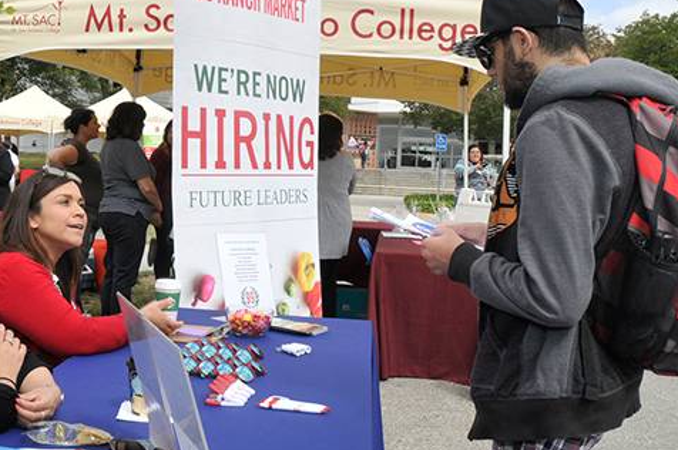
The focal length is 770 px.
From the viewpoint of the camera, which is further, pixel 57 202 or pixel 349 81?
pixel 349 81

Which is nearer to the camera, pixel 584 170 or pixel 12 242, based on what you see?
pixel 584 170

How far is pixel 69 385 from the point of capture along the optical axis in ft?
6.73

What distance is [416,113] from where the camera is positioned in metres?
35.5

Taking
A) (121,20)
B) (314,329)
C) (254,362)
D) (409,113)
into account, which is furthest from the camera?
(409,113)

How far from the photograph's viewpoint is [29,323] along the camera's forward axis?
2347mm

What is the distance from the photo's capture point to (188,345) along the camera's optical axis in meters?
2.33

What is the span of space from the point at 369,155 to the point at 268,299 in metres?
40.5

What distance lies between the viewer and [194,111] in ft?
11.2

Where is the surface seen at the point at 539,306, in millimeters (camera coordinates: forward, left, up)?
(1472, -367, -149)

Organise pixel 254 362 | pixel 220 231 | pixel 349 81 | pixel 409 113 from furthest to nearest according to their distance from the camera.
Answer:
pixel 409 113 > pixel 349 81 > pixel 220 231 > pixel 254 362

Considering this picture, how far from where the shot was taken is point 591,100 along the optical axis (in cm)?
153

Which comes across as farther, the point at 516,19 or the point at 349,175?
the point at 349,175

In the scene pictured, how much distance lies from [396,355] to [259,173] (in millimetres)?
2106

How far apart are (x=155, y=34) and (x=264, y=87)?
69.1 inches

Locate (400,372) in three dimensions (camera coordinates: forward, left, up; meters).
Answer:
(5.43, -0.42, -1.01)

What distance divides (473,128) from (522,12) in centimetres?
3627

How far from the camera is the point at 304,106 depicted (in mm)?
4084

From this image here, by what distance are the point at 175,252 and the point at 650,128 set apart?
2322 mm

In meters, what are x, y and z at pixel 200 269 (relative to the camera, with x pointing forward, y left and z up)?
(3.48, 0.63, -0.20)

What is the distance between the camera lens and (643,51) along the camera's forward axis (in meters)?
30.7

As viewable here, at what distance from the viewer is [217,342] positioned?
2.51 meters

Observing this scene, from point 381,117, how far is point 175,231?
50025 mm
